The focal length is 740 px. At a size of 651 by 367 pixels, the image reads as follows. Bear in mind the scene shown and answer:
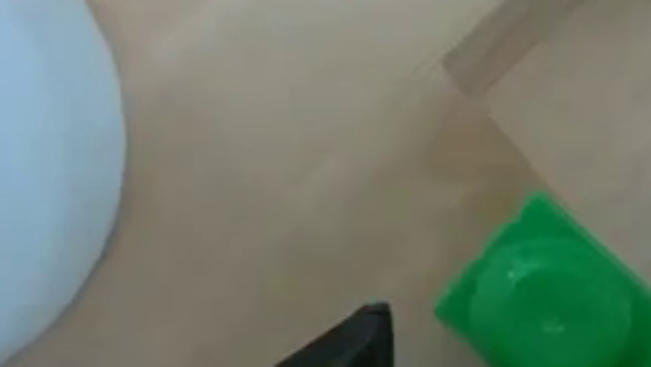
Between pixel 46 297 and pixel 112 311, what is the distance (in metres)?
0.01

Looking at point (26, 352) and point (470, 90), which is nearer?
point (470, 90)

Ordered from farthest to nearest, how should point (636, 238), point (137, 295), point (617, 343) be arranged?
point (137, 295) > point (636, 238) > point (617, 343)

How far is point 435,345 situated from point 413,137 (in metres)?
0.04

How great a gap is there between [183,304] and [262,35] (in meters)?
0.06

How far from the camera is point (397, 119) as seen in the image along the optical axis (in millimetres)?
158

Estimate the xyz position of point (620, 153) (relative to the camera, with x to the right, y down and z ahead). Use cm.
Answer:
(6.2, -0.6, 14.7)

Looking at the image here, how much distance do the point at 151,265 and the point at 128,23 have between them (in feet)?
0.17

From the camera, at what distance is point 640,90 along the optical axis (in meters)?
0.15

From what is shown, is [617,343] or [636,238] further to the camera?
[636,238]

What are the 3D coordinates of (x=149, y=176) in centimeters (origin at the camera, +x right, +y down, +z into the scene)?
(-3.6, -0.1, 17.0)

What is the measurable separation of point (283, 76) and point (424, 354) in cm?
6.6

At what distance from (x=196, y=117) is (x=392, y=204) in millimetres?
46

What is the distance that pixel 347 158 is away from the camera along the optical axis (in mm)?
160

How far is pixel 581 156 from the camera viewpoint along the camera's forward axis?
0.15m

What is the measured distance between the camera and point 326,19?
16.2 centimetres

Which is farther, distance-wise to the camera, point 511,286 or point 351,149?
point 351,149

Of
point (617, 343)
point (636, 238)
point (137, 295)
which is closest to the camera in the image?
point (617, 343)

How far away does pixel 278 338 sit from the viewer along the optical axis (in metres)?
0.16

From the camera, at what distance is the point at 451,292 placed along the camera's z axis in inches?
5.69

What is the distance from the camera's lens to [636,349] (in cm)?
11.9

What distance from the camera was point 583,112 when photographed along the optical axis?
0.15m

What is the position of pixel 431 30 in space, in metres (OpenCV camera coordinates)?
(0.023, -0.032, 0.157)
